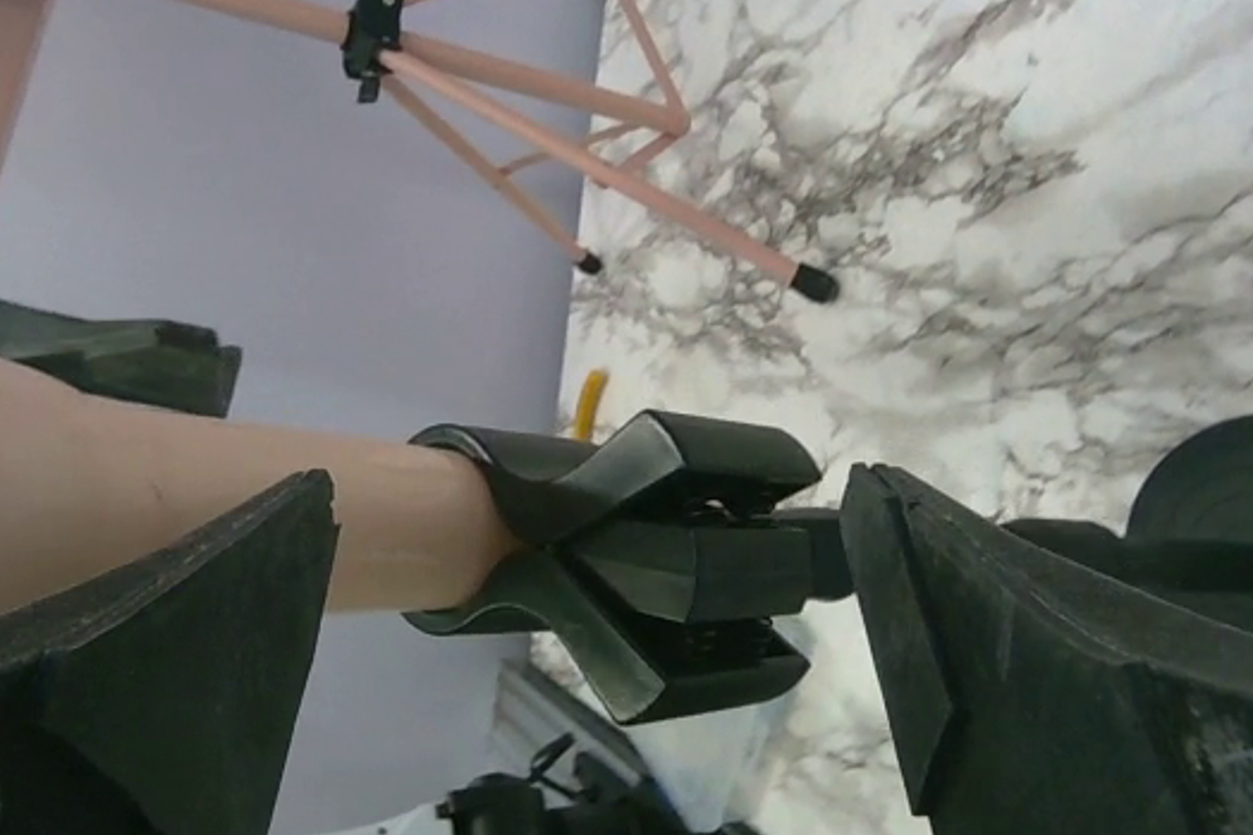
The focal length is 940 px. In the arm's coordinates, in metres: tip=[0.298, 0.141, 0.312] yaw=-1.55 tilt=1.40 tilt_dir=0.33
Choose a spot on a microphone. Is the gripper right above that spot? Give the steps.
Microphone: at (13, 486)
Going straight down, the gripper lands: right of the image
Error right in the image ≈ -0.021 m
Error up in the image ≈ -0.004 m
Image right, in the arm's axes = (cos(yaw), sin(yaw)) = (cos(-1.55), sin(-1.55)) = (0.021, -1.000)
Image up, in the arm's axes = (-sin(yaw), cos(yaw)) = (1.000, 0.021)
Move = error right · image right + error up · image up = -0.021 · (0.021, -1.000) + (-0.004) · (1.000, 0.021) = (-0.004, 0.021) m
New position = tip + move = (0.298, 0.141) + (-0.004, 0.021) = (0.294, 0.162) m
Distance to move = √((-0.004)² + 0.021²) = 0.021 m
Lined up (within 0.02 m)? 0.021 ≥ 0.02, so no
